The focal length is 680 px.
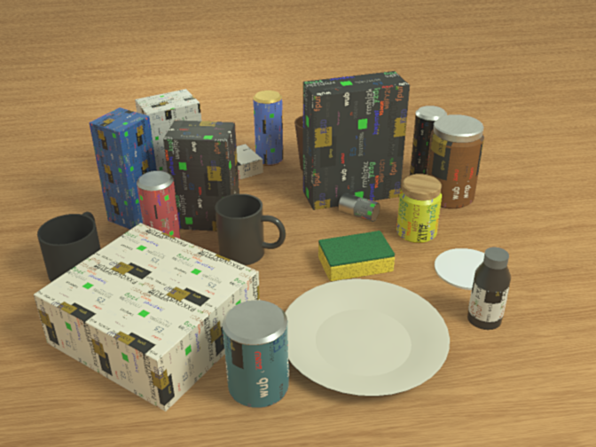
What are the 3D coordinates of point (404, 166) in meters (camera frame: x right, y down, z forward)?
(0.201, -0.108, 1.285)

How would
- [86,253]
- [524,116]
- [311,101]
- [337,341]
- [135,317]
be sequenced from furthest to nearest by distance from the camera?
1. [524,116]
2. [311,101]
3. [86,253]
4. [337,341]
5. [135,317]

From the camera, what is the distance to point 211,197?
1.07 m

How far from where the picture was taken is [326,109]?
1061mm

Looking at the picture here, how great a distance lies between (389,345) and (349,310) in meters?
0.08

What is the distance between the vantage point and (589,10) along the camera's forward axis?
6.840 ft

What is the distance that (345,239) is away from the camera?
102.9cm

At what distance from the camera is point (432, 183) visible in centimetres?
104.5

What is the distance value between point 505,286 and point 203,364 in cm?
39.5

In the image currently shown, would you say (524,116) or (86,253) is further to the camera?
(524,116)

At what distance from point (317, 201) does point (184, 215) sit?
0.23m

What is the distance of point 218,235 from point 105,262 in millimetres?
188

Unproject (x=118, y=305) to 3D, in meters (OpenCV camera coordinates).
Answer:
(-0.220, 0.101, 0.825)

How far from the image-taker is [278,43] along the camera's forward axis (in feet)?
6.14

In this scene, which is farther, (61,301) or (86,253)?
(86,253)

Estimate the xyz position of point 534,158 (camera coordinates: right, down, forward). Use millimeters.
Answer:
(450, -124, 1307)

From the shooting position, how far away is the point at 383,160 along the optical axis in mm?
1141

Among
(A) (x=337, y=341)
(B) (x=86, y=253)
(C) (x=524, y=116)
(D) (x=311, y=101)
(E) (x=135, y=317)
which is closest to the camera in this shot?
(E) (x=135, y=317)

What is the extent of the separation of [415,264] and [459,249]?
0.08 meters

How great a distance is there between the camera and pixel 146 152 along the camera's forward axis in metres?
1.07

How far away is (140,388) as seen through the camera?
31.55 inches

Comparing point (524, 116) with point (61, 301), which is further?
point (524, 116)

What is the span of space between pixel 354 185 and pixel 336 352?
36.7 centimetres
